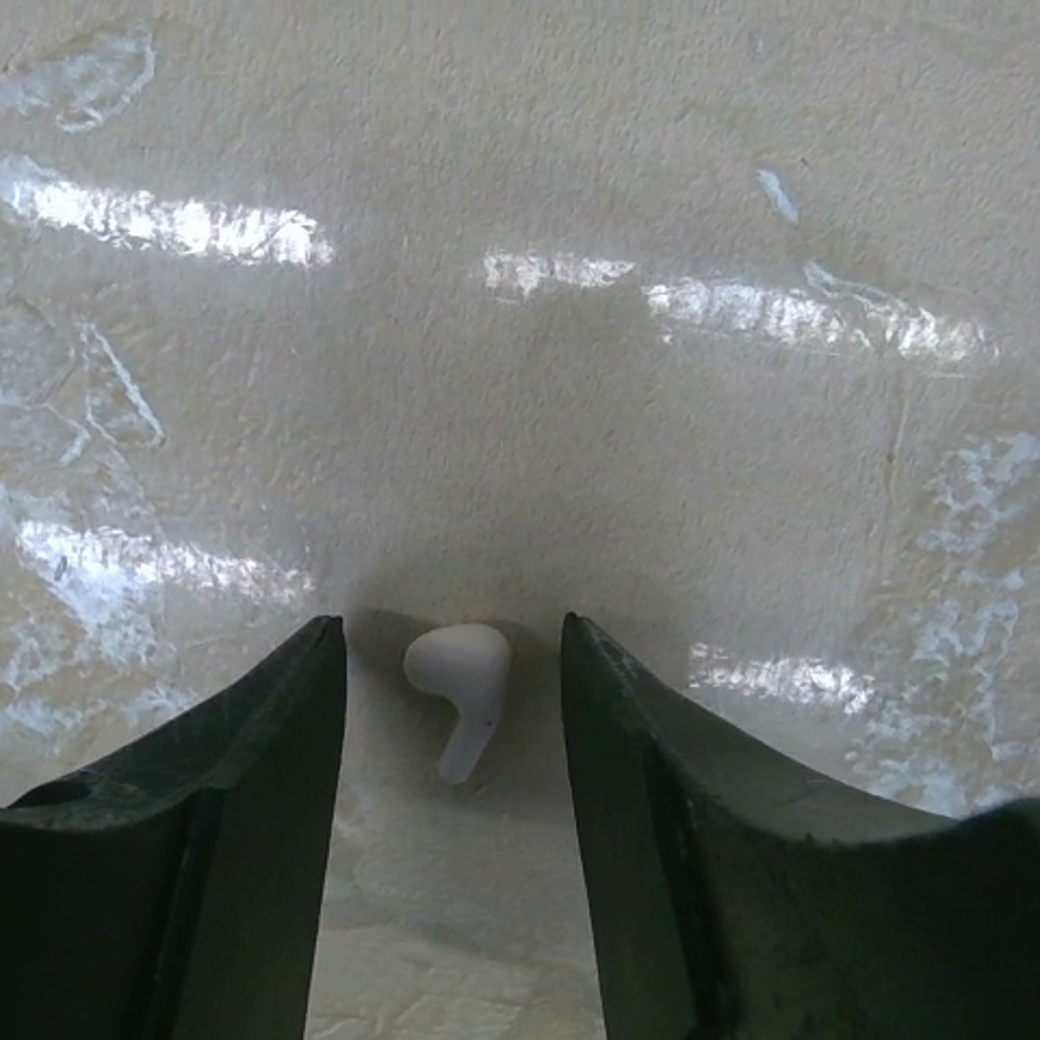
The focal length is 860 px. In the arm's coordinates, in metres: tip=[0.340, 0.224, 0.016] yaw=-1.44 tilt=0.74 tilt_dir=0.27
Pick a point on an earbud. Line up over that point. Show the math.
Earbud: pixel (458, 661)
Spot straight below the gripper: (452, 633)
Gap right in the picture ≈ 0.000 m
Gap up in the picture ≈ -0.004 m
Picture right, in the arm's axes = (cos(yaw), sin(yaw)) = (cos(-1.44), sin(-1.44)) = (0.130, -0.991)
Picture up, in the arm's axes = (-sin(yaw), cos(yaw)) = (0.991, 0.130)
Move = gap right × picture right + gap up × picture up = 0.000 × (0.130, -0.991) + (-0.004) × (0.991, 0.130) = (-0.004, -0.001) m
Target = tip + move = (0.340, 0.224) + (-0.004, -0.001) = (0.336, 0.223) m
Distance to move = √((-0.004)² + (-0.001)²) = 0.004 m
Lined up before the move (within 0.02 m)? 0.004 < 0.02, so yes
